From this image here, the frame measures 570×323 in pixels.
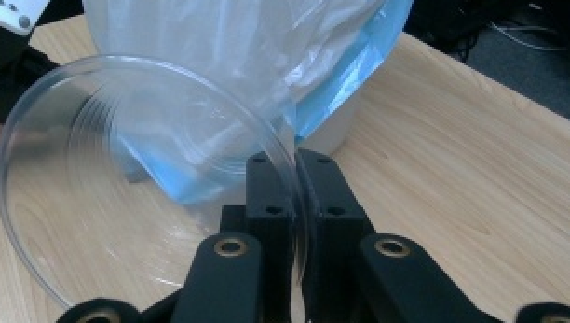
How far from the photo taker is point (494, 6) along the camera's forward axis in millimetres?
1738

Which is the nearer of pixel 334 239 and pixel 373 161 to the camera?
pixel 334 239

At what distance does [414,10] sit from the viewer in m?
1.584

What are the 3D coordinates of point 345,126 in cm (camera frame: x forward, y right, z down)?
(34.6, 5.0, -2.9)

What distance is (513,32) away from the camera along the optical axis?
182.1 cm

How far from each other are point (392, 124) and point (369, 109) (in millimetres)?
28

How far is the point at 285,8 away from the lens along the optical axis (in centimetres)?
19.5

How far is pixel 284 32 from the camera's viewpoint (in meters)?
0.201

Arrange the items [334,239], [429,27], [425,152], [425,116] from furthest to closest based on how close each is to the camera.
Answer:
1. [429,27]
2. [425,116]
3. [425,152]
4. [334,239]

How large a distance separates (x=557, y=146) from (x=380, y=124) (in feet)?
0.530

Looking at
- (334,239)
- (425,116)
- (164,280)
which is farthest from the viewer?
(425,116)

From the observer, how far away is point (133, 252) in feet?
0.531

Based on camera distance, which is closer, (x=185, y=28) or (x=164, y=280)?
(x=164, y=280)

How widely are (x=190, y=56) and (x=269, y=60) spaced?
0.128ft

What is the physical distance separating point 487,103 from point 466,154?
0.087 meters

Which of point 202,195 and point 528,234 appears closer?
point 202,195

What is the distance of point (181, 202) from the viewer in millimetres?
172

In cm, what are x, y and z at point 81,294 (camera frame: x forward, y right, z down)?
(14.6, -7.7, 5.0)

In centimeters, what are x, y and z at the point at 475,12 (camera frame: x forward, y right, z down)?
(171.0, 76.4, -60.1)

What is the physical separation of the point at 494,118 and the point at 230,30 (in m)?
0.329

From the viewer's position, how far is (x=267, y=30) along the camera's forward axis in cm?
19.5

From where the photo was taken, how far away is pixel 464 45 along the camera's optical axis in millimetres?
1731

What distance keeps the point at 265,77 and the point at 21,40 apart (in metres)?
0.170
